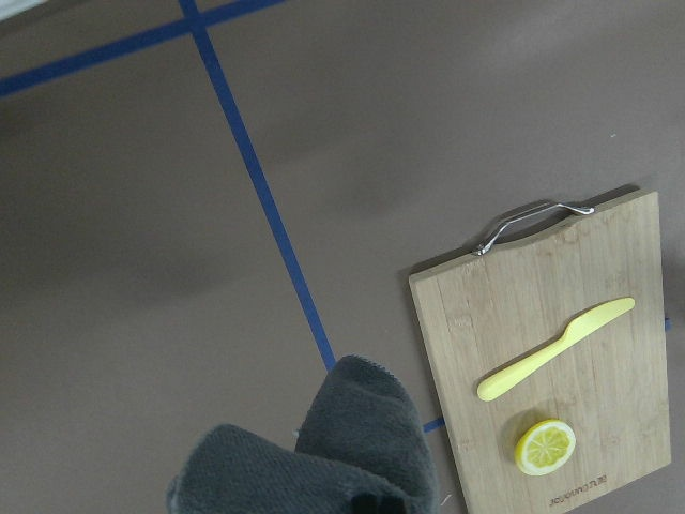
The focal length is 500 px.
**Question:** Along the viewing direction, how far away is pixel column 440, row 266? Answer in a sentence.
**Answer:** The picture puts pixel column 440, row 266 at a depth of 42.6 cm.

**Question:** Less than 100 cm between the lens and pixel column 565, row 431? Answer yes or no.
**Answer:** Yes.

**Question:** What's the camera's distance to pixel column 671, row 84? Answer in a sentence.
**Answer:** Pixel column 671, row 84 is at a depth of 43.2 cm.

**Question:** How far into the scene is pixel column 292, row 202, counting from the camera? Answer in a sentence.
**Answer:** From where the picture was taken, pixel column 292, row 202 is about 38.6 cm away.

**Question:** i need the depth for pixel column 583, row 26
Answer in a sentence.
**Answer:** The distance between the lens and pixel column 583, row 26 is 39.8 cm.

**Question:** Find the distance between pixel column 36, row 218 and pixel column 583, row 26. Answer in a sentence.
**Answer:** Measured point to point, pixel column 36, row 218 and pixel column 583, row 26 are 44.0 cm apart.

